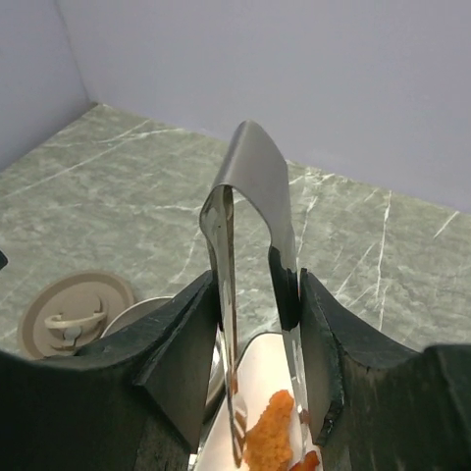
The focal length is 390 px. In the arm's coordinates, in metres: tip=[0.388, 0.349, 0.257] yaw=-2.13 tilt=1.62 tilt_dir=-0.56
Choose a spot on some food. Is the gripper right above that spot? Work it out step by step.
Food: pixel (269, 451)
Where the gripper would land: (257, 281)
Offset right in the image ≈ -0.001 m
Offset up in the image ≈ -0.009 m
Image right, in the arm's axes = (cos(yaw), sin(yaw)) = (cos(-2.13), sin(-2.13)) = (-0.531, -0.848)
Image up, in the arm's axes = (-sin(yaw), cos(yaw)) = (0.848, -0.531)
Move = offset right · image right + offset up · image up = -0.001 · (-0.531, -0.848) + (-0.009) · (0.848, -0.531) = (-0.007, 0.006) m
Target = tip + move = (0.388, 0.349) + (-0.007, 0.006) = (0.381, 0.355) m
Distance to move = √((-0.007)² + 0.006²) = 0.009 m
Lined up (within 0.02 m)? 0.009 < 0.02, so yes
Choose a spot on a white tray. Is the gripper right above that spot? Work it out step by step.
White tray: pixel (262, 368)
Where the gripper would land: (257, 281)
Offset right in the image ≈ -0.008 m
Offset up in the image ≈ 0.058 m (measured in the arm's xy plane; from this camera angle, the point appears below the landing spot)
Image right, in the arm's axes = (cos(yaw), sin(yaw)) = (cos(-2.13), sin(-2.13)) = (-0.531, -0.848)
Image up, in the arm's axes = (-sin(yaw), cos(yaw)) = (0.848, -0.531)
Move = offset right · image right + offset up · image up = -0.008 · (-0.531, -0.848) + 0.058 · (0.848, -0.531) = (0.053, -0.024) m
Target = tip + move = (0.388, 0.349) + (0.053, -0.024) = (0.441, 0.325) m
Distance to move = √(0.053² + (-0.024)²) = 0.058 m
Lined up (within 0.02 m)? 0.058 ≥ 0.02, so no
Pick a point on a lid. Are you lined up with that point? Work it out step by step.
Lid: pixel (73, 309)
Where the gripper would land: (257, 281)
Offset right in the image ≈ -0.207 m
Offset up in the image ≈ 0.120 m (measured in the arm's xy plane; from this camera angle, the point appears below the landing spot)
Image right, in the arm's axes = (cos(yaw), sin(yaw)) = (cos(-2.13), sin(-2.13)) = (-0.531, -0.848)
Image up, in the arm's axes = (-sin(yaw), cos(yaw)) = (0.848, -0.531)
Move = offset right · image right + offset up · image up = -0.207 · (-0.531, -0.848) + 0.120 · (0.848, -0.531) = (0.212, 0.112) m
Target = tip + move = (0.388, 0.349) + (0.212, 0.112) = (0.600, 0.461) m
Distance to move = √(0.212² + 0.112²) = 0.240 m
Lined up (within 0.02 m)? 0.240 ≥ 0.02, so no
